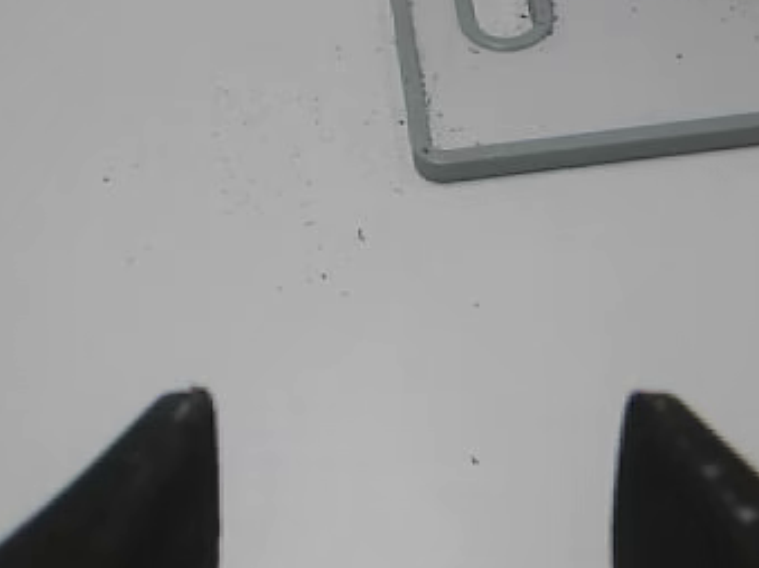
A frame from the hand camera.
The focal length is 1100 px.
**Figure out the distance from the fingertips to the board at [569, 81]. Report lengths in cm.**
33.6

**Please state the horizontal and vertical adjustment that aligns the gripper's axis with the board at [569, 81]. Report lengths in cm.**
right by 6.7, then down by 4.6

